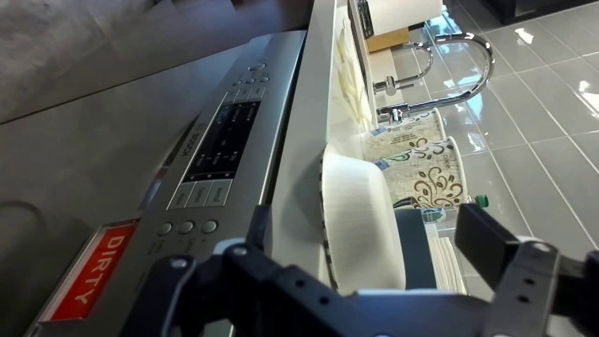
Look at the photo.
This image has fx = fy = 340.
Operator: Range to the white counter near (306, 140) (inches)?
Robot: 11.4 inches
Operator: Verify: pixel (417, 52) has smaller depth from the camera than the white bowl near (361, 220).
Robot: nope
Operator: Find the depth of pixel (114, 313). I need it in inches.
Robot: 7.8 inches
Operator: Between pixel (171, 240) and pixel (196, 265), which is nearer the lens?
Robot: pixel (196, 265)
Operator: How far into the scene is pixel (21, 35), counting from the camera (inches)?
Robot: 34.3 inches
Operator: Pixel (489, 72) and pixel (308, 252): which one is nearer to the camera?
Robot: pixel (308, 252)
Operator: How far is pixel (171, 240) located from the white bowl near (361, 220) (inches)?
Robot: 5.0 inches
